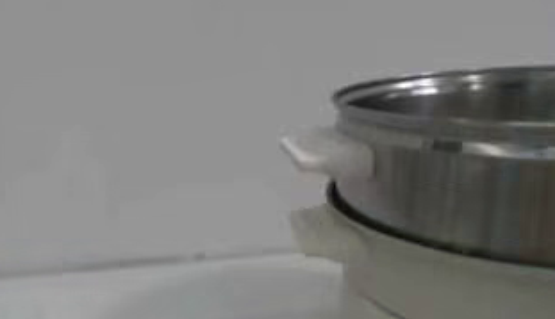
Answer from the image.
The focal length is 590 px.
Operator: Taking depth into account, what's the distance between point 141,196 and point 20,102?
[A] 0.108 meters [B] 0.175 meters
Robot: B
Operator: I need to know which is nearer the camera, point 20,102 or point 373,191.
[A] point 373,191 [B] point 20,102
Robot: A
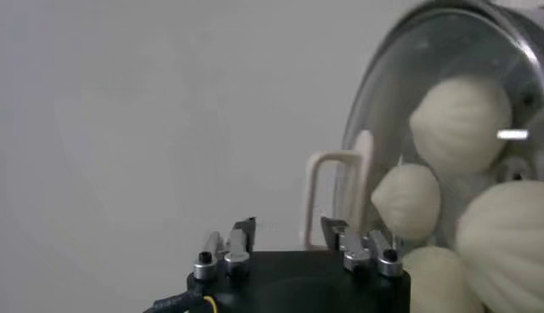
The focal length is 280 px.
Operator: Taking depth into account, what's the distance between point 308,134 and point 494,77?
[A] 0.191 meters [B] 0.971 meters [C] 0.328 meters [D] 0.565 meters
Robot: C
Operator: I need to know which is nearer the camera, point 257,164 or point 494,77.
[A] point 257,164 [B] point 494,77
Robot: B
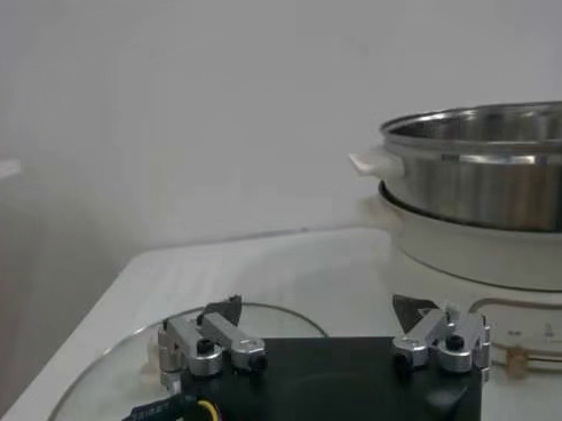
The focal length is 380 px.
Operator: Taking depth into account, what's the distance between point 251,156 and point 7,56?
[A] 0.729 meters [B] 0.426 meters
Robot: B
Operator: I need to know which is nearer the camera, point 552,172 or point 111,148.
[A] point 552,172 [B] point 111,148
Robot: A
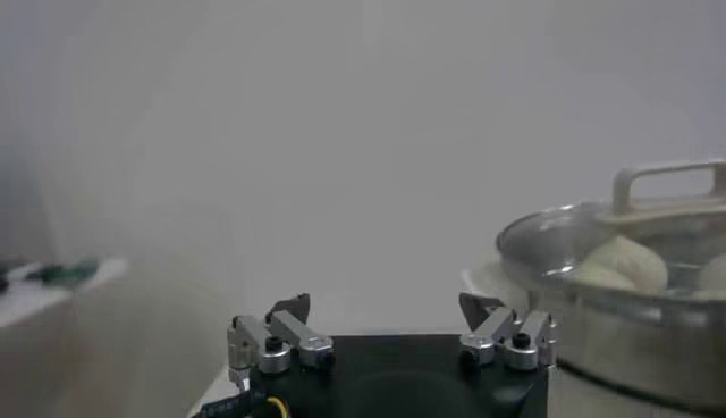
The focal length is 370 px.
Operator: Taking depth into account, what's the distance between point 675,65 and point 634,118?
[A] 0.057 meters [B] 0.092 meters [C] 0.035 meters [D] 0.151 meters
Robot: B
